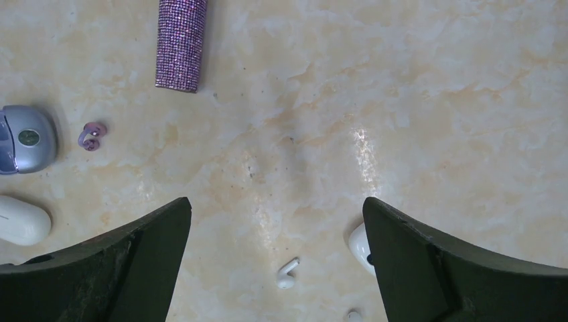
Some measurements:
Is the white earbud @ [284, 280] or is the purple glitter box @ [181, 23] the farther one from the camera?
white earbud
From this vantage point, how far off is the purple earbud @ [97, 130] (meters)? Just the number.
0.275
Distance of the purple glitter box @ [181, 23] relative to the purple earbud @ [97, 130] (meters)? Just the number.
0.131
